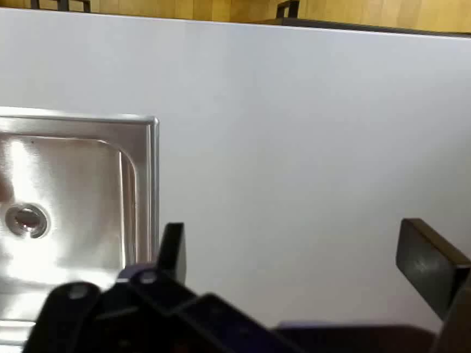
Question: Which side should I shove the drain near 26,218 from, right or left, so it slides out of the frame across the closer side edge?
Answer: right

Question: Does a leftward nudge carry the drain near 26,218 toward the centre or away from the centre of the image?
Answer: away from the centre

